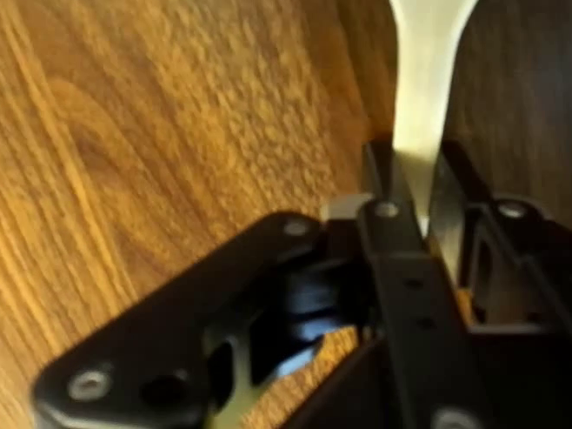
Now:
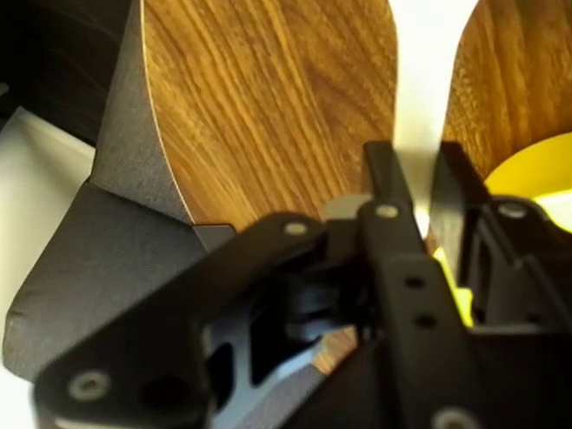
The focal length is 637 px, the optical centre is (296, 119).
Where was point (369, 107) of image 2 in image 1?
hidden
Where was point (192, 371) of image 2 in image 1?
on the gripper
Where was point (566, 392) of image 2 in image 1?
on the gripper
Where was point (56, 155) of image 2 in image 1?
out of view
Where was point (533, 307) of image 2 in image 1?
on the gripper
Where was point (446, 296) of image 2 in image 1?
on the gripper
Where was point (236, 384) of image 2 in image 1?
on the gripper
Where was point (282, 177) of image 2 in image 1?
hidden
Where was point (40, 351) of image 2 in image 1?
out of view
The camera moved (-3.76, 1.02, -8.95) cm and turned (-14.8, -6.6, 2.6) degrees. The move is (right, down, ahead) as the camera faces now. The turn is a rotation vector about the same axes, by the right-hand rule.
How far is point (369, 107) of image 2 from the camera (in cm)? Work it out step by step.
Match in image 1: hidden, so can't triangulate
Estimated depth: about 31.1 cm
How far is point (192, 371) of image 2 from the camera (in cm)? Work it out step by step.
Match in image 1: it moves with the camera, so can't triangulate
Estimated depth: about 8.8 cm
